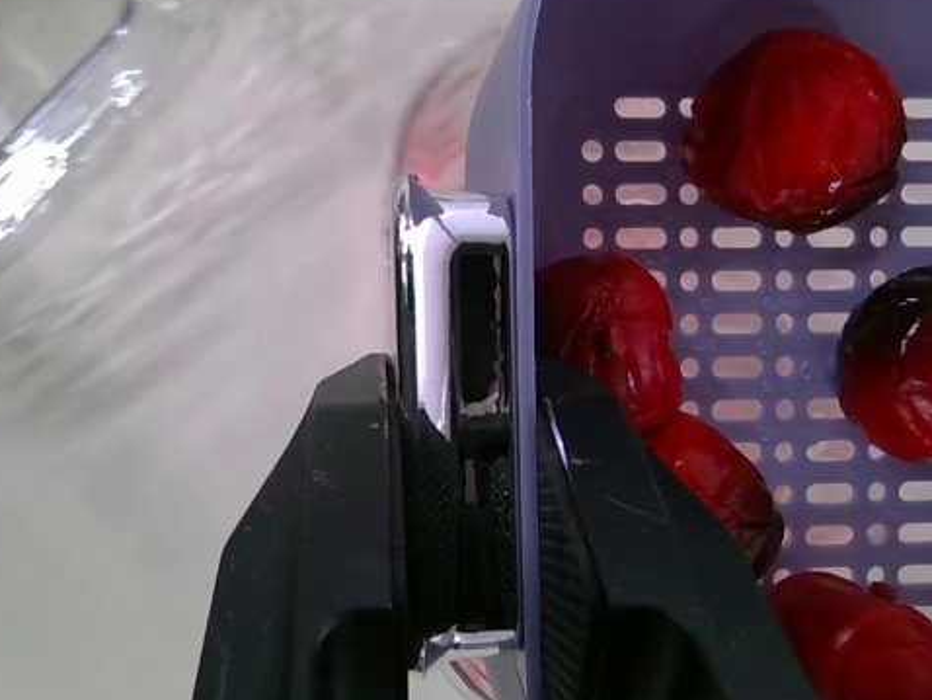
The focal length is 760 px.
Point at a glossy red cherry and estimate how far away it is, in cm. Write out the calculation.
Position in the image: (794, 137)
Edges: (774, 224), (822, 33)
Span in the image = sqrt((822 - 774)^2 + (224 - 33)^2) = 197 px
Real span: about 3.0 cm
Depth = focal length * real span / span in the image = 760 * 3.0 / 197 = 11.6 cm
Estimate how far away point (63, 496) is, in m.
0.217
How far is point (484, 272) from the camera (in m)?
0.074
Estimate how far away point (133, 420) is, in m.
0.221
